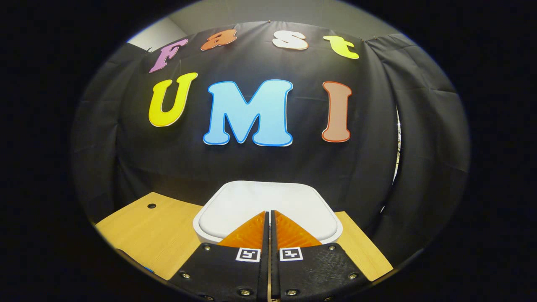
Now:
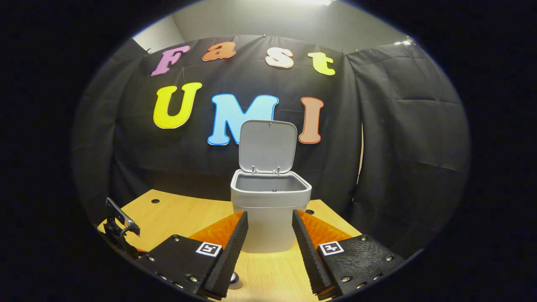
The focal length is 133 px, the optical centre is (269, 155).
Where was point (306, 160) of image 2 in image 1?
[330, 163]
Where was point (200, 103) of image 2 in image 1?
[196, 95]
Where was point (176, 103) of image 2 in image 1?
[170, 97]
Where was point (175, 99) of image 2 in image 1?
[170, 93]
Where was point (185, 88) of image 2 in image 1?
[179, 80]
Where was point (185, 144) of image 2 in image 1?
[180, 143]
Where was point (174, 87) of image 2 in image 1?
[170, 81]
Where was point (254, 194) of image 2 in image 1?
hidden
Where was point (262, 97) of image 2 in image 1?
[271, 82]
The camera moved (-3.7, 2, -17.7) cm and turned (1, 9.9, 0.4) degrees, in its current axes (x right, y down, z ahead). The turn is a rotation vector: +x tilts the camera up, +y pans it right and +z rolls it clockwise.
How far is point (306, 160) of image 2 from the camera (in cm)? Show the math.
Match in image 1: (330, 163)
Lens distortion: small
Without the rotation = (330, 163) rotated by (-1, -9.9, -0.4) degrees = (304, 164)
Shift in y = 164 − 160 = 4 px, too small to triangulate
Depth by eye ≈ 78.2 cm
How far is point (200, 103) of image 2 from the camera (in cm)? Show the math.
Match in image 1: (196, 95)
Lens distortion: too large to triangulate
Depth by eye ≈ 59.3 cm
